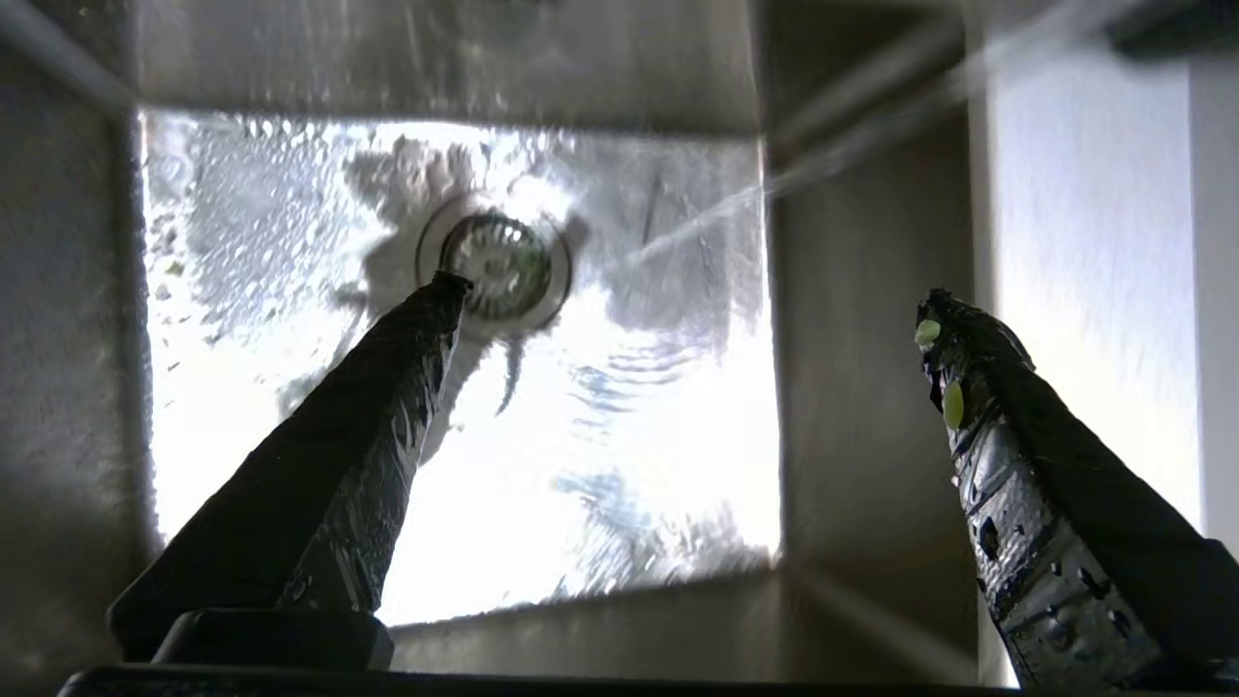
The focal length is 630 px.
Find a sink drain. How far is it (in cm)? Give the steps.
Location: (492, 240)
Opposite edges: (423, 238), (565, 296)
Size in pixels = sqrt((565 - 423)**2 + (296 - 238)**2) = 153 px
True size ~ 11.3 cm
Depth = focal length * true size / size in pixels = 630 * 11.3 / 153 = 46.5 cm
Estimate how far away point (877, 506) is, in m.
0.43
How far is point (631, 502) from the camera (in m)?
0.51
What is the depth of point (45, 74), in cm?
32.3
